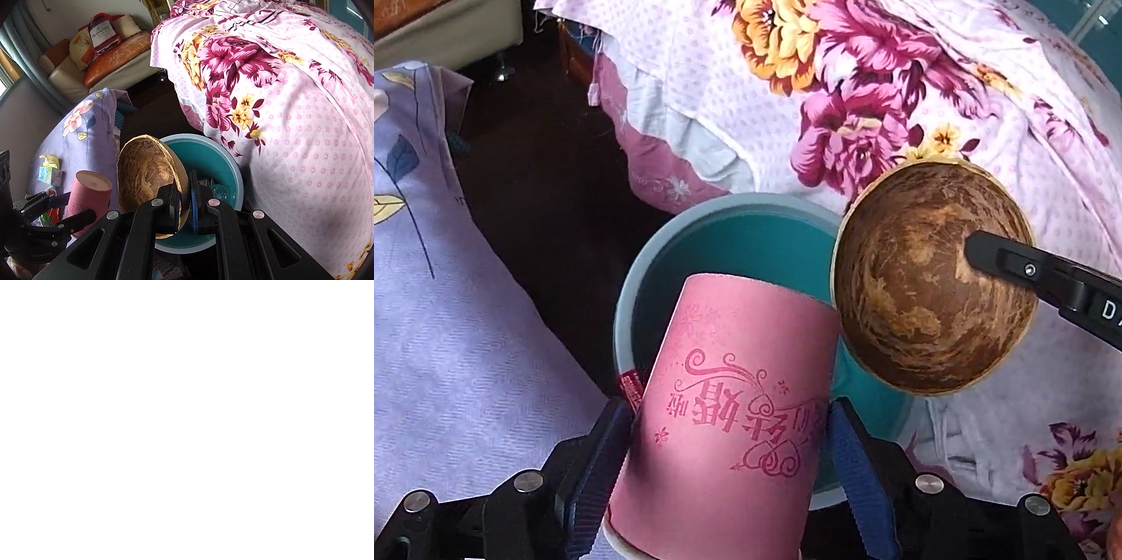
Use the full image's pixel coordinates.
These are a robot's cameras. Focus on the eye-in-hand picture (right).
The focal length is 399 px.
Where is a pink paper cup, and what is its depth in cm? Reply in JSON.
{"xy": [730, 443], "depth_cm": 9.6}
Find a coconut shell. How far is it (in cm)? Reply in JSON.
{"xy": [927, 282], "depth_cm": 17.3}
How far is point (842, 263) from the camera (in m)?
0.163
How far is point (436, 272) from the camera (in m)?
0.176
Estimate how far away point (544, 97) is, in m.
0.912
